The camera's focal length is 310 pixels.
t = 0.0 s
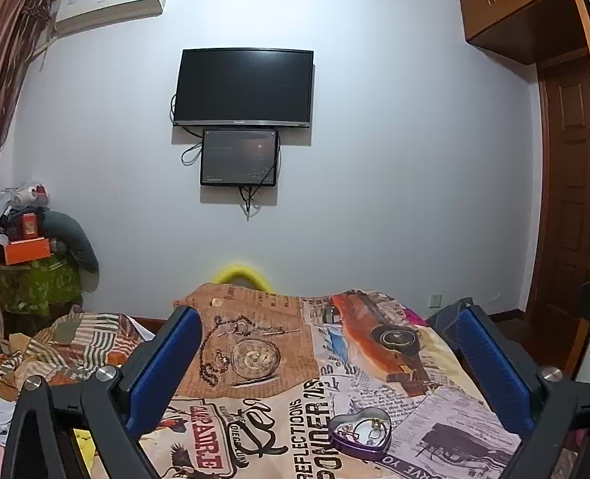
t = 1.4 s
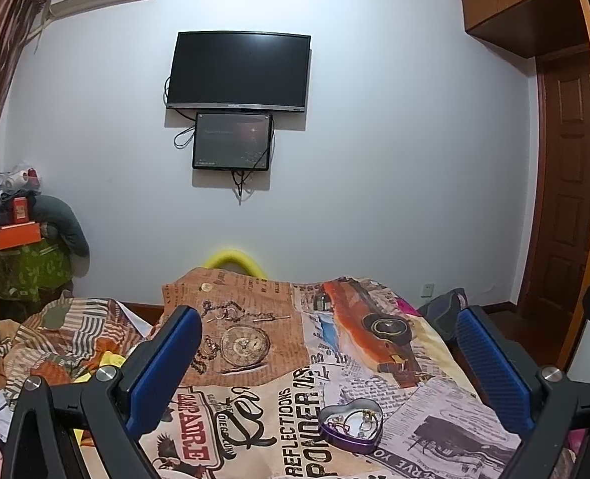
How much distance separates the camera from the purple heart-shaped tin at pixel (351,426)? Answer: 39 centimetres
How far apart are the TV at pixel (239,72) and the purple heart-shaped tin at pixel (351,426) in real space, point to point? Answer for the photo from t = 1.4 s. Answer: 153 centimetres
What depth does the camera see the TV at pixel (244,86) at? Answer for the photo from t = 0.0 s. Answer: 143 centimetres
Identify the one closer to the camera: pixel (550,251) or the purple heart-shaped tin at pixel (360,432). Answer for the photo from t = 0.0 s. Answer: the purple heart-shaped tin at pixel (360,432)
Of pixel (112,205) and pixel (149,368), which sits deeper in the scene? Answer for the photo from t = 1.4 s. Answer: pixel (112,205)
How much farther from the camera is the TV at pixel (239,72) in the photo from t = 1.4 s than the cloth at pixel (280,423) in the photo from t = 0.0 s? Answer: 91 centimetres
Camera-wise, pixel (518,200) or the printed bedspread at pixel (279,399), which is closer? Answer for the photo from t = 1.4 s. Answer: the printed bedspread at pixel (279,399)
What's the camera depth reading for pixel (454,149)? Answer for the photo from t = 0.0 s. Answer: 166 centimetres
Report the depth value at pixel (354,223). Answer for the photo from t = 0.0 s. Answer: 169 centimetres
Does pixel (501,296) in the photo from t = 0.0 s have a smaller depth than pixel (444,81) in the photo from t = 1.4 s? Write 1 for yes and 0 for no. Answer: 0
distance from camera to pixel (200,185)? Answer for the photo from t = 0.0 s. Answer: 157 centimetres
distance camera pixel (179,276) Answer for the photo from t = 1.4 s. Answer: 164 centimetres
